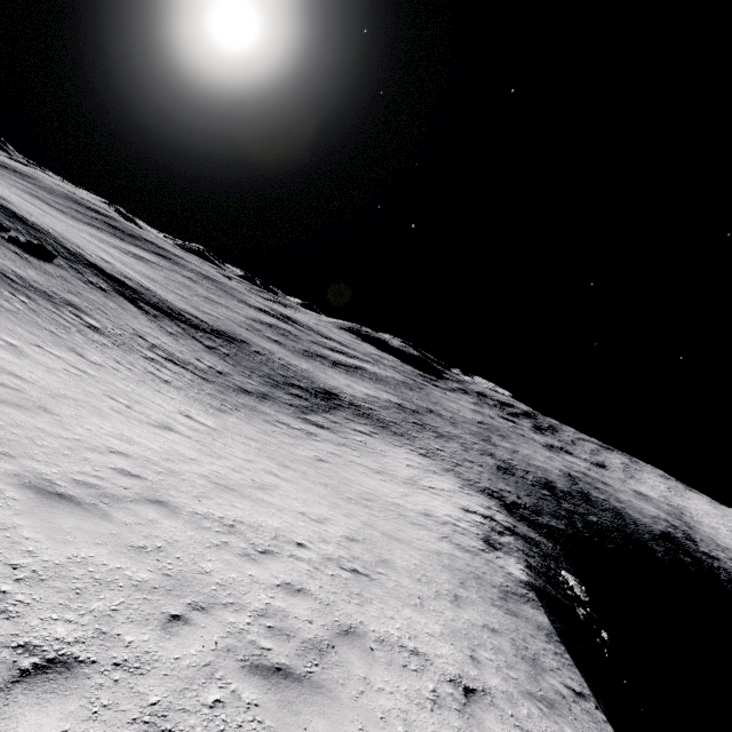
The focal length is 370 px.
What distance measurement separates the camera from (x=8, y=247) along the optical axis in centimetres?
2359

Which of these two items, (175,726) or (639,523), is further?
(639,523)

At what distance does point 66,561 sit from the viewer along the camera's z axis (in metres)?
4.34

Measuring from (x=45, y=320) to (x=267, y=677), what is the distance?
19.8m

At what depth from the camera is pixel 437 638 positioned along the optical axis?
7.12 metres

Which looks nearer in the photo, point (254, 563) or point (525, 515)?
point (254, 563)

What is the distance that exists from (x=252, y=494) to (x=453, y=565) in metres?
7.41

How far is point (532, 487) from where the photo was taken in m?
45.2

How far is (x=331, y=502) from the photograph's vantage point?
13.1 meters

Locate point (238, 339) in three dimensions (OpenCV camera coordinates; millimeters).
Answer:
(-15625, -3293, 44844)

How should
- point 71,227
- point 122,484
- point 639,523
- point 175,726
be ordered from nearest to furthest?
1. point 175,726
2. point 122,484
3. point 639,523
4. point 71,227

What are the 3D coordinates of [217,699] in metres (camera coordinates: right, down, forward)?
(-1.46, 3.28, 3.60)

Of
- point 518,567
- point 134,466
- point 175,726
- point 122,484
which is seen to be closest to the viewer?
point 175,726

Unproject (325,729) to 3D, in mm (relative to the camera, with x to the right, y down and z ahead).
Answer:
(-432, 3868, 3898)

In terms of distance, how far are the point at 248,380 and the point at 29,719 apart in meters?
30.6

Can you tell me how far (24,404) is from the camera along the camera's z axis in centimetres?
818

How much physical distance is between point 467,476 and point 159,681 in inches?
1387

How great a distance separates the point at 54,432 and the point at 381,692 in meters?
7.73

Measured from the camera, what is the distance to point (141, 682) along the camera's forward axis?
3371 mm

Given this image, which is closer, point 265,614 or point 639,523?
point 265,614

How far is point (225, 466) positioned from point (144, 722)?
28.7ft

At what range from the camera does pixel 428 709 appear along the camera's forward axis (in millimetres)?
5031

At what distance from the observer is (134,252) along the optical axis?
3036 inches
